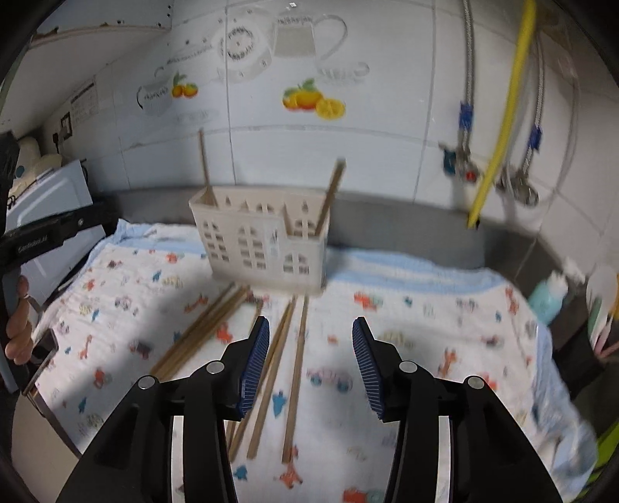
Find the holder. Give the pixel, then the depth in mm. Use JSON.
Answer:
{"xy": [263, 240], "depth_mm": 304}

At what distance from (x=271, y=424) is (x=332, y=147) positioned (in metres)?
0.397

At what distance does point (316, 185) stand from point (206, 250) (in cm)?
21.5

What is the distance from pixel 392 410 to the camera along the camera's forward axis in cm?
6.4

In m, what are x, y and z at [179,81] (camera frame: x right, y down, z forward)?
(-0.241, -0.337, 0.296)

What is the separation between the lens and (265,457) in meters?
0.186

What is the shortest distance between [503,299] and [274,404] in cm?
41.0

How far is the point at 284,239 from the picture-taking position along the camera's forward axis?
11.69 inches

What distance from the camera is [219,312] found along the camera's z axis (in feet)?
1.090

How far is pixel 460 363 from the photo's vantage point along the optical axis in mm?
262

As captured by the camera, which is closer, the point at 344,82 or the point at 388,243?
the point at 344,82

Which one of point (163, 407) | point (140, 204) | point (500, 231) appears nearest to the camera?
point (163, 407)

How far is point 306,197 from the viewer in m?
0.318

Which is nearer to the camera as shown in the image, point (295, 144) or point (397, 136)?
point (397, 136)

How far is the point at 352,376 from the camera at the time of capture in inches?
10.39

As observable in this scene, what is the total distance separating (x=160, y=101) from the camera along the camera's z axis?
1.056 feet

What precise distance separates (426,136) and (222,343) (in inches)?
17.08

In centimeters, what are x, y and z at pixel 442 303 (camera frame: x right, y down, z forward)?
(22.1, 6.7, 34.6)
